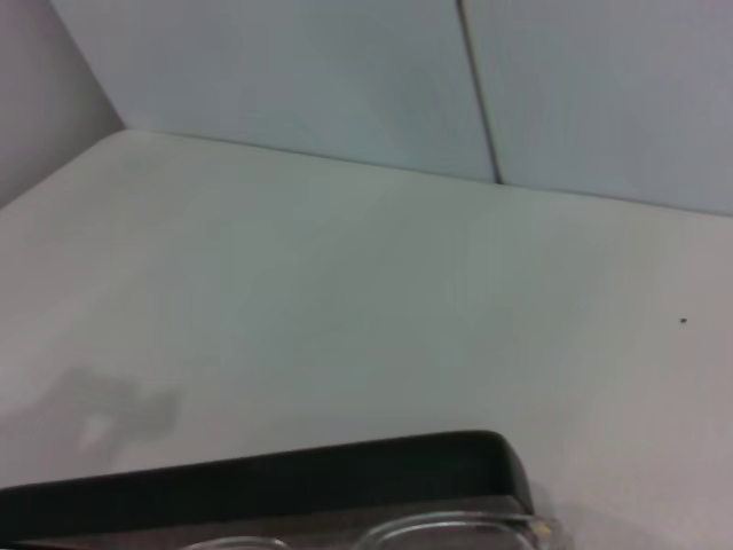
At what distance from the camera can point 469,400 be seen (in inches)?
11.29

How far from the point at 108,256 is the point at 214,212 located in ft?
0.26

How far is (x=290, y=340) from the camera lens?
0.35 m

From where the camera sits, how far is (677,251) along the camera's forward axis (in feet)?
1.04

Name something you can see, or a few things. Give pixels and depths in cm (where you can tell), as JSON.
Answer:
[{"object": "case lid", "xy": [288, 482]}, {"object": "clear glasses", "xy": [458, 533]}, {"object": "pale wall", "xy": [573, 80], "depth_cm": 32.3}]

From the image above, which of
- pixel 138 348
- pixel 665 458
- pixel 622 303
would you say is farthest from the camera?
pixel 138 348

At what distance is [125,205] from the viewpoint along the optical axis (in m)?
0.53

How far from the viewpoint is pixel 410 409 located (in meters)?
0.29

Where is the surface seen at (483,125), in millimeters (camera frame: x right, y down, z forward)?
(59, -82, 376)

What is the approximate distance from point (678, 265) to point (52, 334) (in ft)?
1.15

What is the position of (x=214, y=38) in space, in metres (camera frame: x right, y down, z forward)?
(-0.105, -0.157, 0.459)

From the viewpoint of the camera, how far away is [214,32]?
0.46m

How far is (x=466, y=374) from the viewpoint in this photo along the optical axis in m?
0.30

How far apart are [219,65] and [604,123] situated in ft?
0.89

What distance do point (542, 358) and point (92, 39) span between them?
45.0 cm

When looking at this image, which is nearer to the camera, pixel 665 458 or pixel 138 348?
pixel 665 458

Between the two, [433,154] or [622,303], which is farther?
[433,154]

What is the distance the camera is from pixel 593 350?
288 mm
